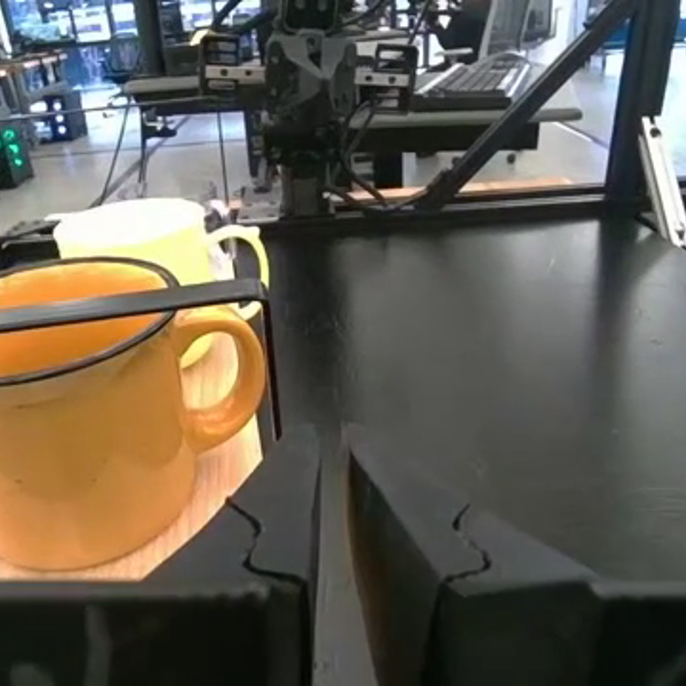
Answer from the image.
the handle at x=216, y=422 left-right relation to gripper = left
gripper tip distance to the yellow mug at x=71, y=437 = 5.4 inches
gripper approach distance the handle at x=216, y=422 = 6.3 inches
